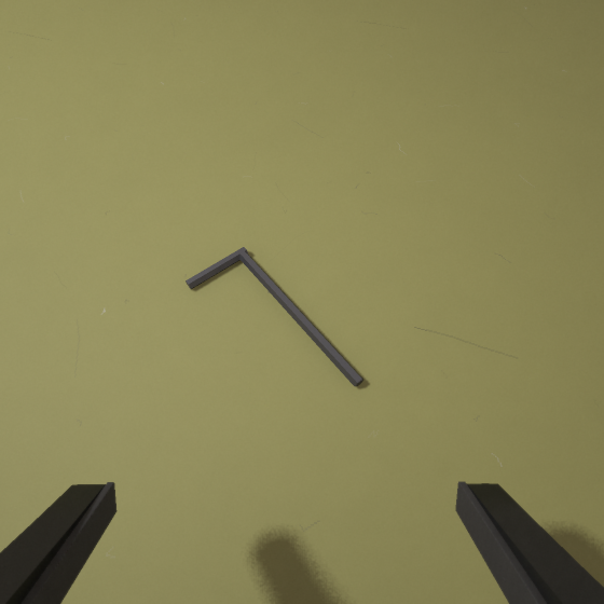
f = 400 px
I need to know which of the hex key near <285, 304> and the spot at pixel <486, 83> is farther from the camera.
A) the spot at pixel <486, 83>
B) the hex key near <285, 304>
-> A
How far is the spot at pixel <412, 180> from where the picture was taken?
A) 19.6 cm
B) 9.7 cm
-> A
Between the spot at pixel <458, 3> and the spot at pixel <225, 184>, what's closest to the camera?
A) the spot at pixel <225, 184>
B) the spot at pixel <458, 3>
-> A
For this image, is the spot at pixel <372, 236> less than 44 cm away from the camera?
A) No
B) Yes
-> B
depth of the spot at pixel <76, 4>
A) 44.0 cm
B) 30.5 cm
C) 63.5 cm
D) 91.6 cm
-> B
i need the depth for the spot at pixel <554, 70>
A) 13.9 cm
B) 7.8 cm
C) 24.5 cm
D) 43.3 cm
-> C
